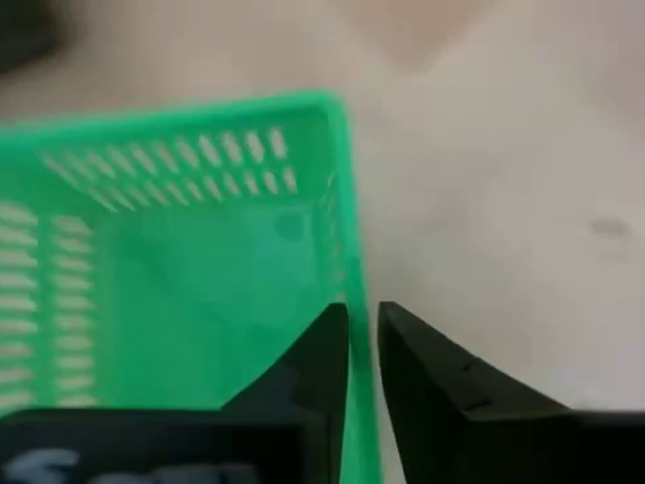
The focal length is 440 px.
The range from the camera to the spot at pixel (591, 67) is 6.5 in.
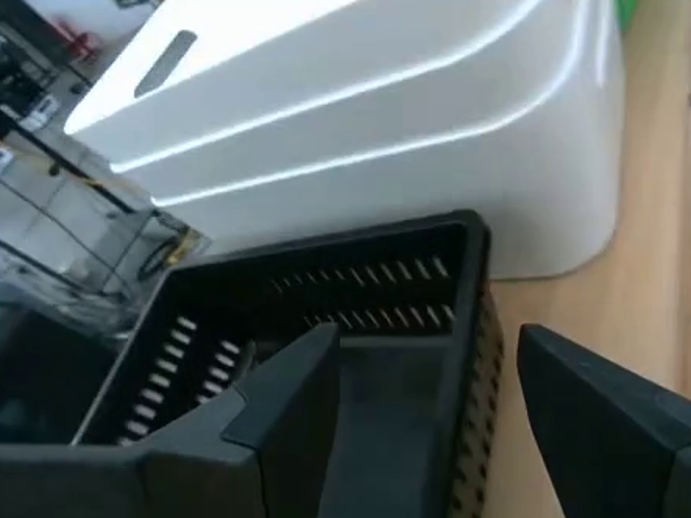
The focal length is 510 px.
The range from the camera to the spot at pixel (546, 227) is 6.2 in.
